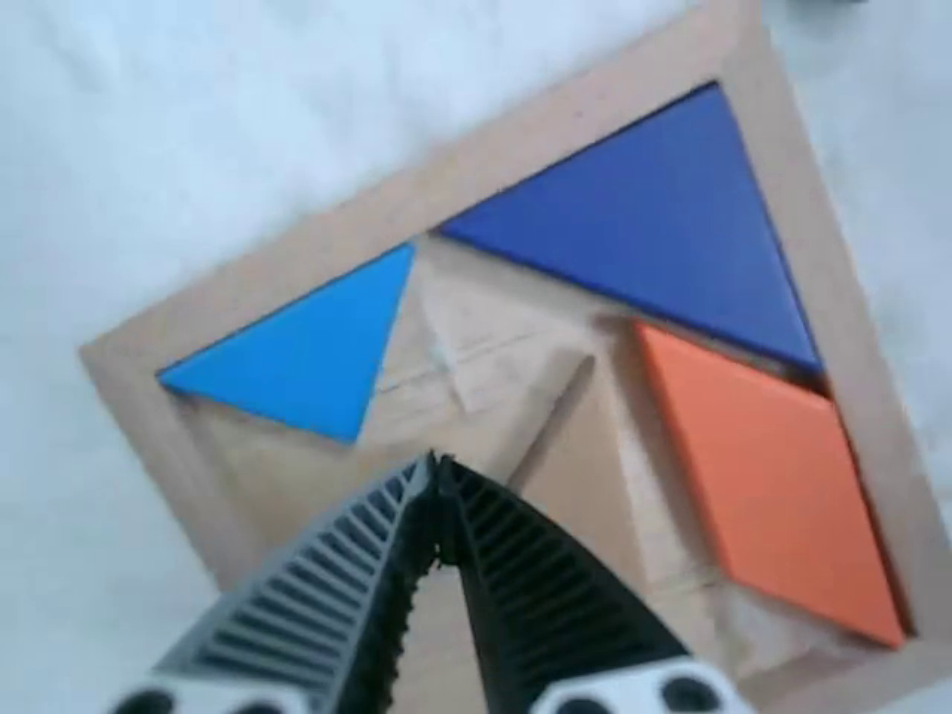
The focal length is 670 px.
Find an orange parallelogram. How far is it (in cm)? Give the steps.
Location: (774, 479)
Endpoints: (700, 509), (851, 455)
Apparent span = sqrt((851 - 700)^2 + (509 - 455)^2) = 160 px
Actual span: about 2.6 cm
Distance = focal length * actual span / apparent span = 670 * 2.6 / 160 = 10.9 cm
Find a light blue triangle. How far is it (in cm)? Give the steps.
Location: (305, 359)
Endpoints: (283, 307), (353, 440)
Apparent span = sqrt((353 - 283)^2 + (440 - 307)^2) = 150 px
Actual span: about 2.5 cm
Distance = focal length * actual span / apparent span = 670 * 2.5 / 150 = 11.2 cm
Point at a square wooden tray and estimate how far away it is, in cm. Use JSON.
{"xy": [491, 153], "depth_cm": 10.6}
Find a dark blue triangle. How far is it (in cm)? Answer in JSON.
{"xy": [643, 240], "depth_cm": 10.8}
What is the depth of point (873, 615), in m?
0.118
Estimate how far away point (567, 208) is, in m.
0.107
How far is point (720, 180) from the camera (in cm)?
10.6
